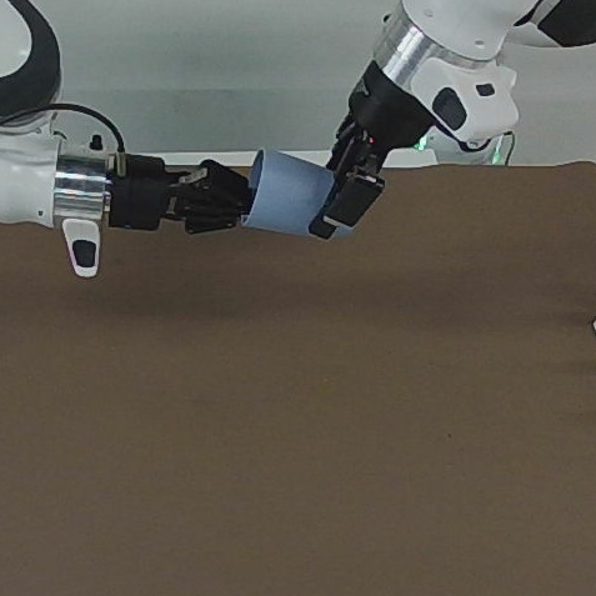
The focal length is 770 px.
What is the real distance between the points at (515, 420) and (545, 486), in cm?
9.1
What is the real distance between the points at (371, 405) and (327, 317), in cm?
14.5
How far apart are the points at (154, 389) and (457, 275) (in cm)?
47.3
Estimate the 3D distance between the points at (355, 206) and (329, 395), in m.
0.39
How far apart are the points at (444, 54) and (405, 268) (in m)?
0.57
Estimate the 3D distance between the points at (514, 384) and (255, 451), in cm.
35.6
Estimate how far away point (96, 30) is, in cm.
174.1
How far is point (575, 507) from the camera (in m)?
0.91
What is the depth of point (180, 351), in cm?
103.8
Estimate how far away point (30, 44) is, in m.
0.64
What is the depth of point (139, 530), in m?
0.90
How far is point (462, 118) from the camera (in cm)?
58.3
